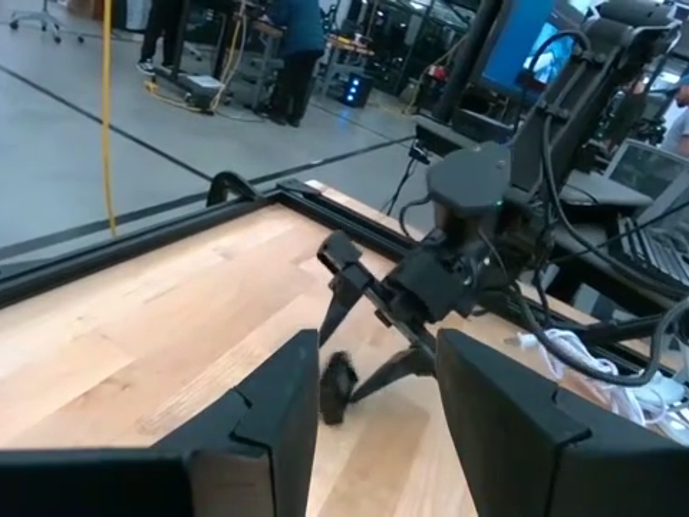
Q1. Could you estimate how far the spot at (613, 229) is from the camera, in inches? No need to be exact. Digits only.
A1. 42

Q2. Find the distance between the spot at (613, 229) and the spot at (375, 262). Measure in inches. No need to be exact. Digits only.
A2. 27

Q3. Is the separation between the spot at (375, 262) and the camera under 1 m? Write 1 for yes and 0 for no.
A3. 1

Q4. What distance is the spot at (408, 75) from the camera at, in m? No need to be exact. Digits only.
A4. 5.35

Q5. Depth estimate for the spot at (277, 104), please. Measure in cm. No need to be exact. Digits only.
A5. 443

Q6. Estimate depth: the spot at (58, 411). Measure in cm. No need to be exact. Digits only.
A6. 32

